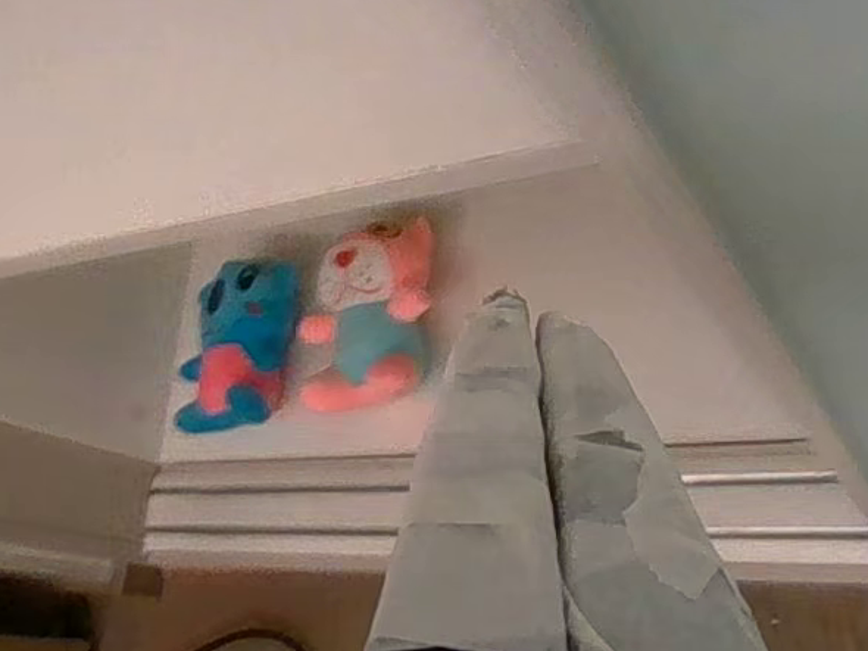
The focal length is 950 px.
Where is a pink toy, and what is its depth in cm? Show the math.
Position in the image: (374, 265)
Endpoints: (360, 407), (369, 226)
Size in the image = sqrt((369 - 360)**2 + (407 - 226)**2) = 181 px
True size ~ 16.9 cm
Depth = focal length * true size / size in the image = 950 * 16.9 / 181 = 88.7 cm
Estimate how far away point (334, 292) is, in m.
0.898
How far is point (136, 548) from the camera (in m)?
1.037
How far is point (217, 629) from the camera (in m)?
1.044
